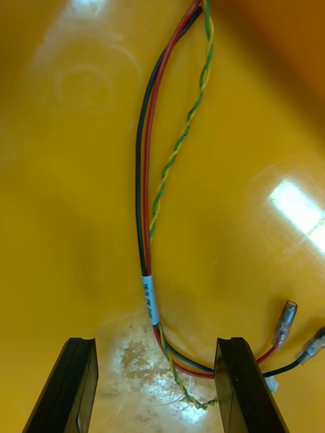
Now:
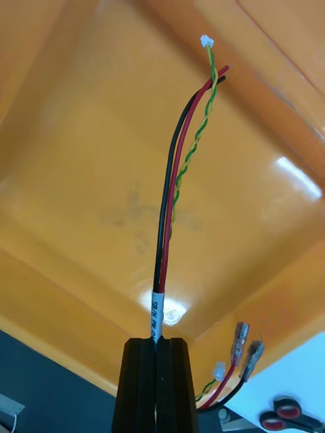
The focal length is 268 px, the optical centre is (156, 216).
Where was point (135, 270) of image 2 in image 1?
out of view
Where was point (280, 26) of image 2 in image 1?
out of view
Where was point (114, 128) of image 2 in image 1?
[106, 220]
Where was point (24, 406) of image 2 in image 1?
out of view
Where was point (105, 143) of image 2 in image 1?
[84, 249]
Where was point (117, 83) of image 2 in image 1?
[117, 128]
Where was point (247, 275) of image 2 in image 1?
out of view
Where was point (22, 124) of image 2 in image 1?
out of view
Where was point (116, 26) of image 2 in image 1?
[122, 1]
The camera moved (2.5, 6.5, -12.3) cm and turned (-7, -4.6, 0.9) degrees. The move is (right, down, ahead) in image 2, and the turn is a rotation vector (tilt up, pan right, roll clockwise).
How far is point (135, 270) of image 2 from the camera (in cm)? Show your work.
Match in image 1: out of view, so can't triangulate
Depth ~ 28.6 cm
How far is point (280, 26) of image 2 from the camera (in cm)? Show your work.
Match in image 1: out of view, so can't triangulate
Depth ~ 14.2 cm
